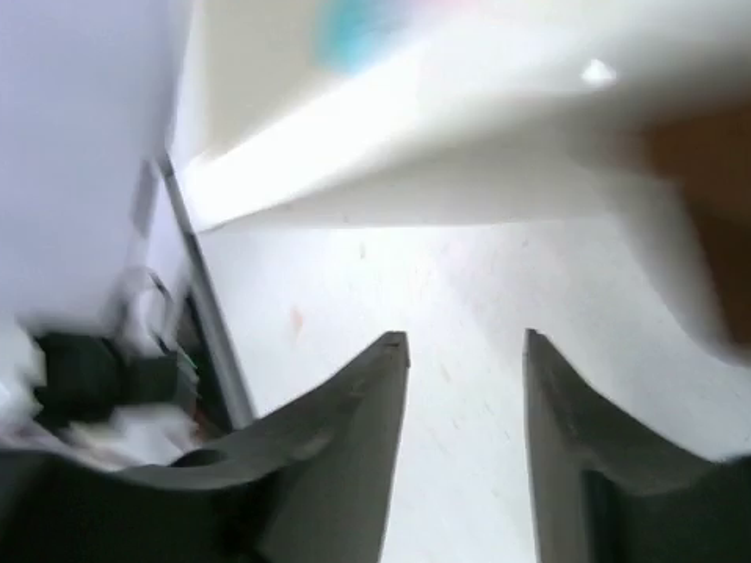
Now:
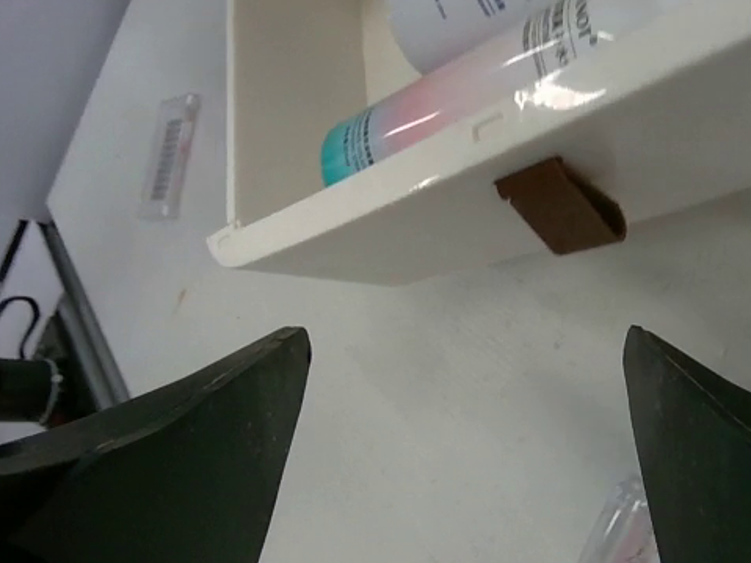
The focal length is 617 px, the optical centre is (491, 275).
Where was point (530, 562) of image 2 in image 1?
out of view
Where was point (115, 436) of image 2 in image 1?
on the gripper
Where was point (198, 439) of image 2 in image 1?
on the gripper
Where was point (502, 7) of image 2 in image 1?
out of view
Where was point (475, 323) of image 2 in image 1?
out of view
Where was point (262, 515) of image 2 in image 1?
on the gripper
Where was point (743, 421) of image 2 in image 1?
on the gripper
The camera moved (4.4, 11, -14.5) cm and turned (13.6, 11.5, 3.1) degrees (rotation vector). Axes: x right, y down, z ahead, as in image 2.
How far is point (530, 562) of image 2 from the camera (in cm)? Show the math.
Match in image 1: out of view, so can't triangulate
Depth ≈ 27.8 cm
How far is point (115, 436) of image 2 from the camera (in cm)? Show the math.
Match in image 1: it moves with the camera, so can't triangulate
Depth ≈ 8.1 cm
